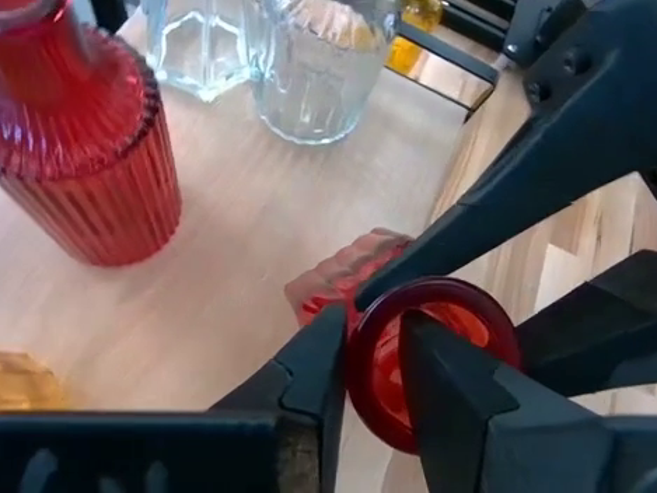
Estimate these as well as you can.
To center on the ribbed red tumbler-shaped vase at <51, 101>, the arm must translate left.
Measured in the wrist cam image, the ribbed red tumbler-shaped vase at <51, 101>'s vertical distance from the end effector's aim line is 0.051 metres up.
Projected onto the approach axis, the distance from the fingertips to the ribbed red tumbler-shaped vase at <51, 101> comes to 0.027 metres.
